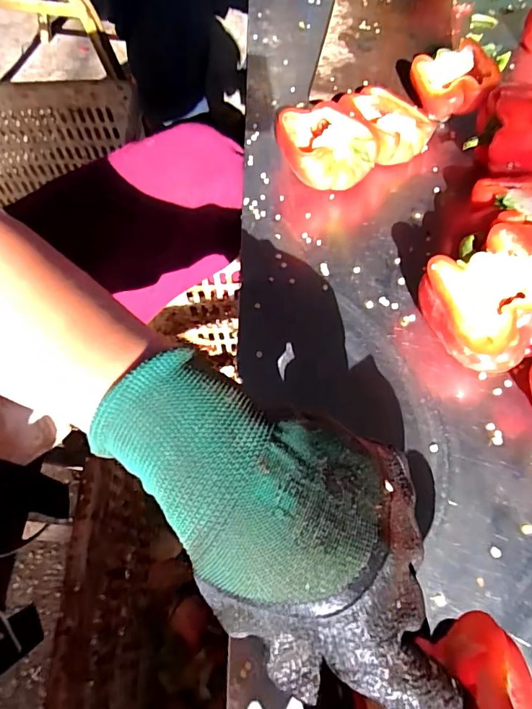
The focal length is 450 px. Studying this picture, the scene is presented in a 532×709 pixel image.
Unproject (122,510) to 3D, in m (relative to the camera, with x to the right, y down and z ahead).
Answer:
(-0.149, 0.160, 0.483)

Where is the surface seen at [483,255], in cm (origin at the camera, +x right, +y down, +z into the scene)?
(16.8, -7.7, 33.7)

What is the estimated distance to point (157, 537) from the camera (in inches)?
21.97

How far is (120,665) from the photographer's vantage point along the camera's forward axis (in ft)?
1.532

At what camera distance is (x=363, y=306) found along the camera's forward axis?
38.1 centimetres

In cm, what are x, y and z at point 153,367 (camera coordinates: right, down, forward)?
(-4.9, 0.5, 19.4)

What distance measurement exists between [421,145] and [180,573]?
55.6 centimetres

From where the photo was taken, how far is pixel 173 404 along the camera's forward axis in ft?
0.619

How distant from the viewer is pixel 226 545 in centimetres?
17.1

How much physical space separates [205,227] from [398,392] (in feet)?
0.858

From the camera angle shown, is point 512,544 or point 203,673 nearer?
point 512,544

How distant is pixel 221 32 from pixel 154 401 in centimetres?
137.7

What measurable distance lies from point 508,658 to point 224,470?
0.132 metres

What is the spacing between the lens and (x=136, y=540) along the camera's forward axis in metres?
0.527

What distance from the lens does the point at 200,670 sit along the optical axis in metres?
0.563

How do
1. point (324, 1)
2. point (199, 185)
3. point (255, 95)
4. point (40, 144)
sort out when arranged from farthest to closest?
point (40, 144), point (324, 1), point (255, 95), point (199, 185)

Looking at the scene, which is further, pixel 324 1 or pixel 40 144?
pixel 40 144

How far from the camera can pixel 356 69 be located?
1.668 ft

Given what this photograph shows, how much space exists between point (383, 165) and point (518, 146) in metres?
0.125

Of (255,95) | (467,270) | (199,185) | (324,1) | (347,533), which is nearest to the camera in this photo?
(347,533)

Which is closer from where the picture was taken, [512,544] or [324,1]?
[512,544]

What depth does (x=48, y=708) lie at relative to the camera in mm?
343

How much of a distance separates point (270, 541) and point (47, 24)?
1.580 meters
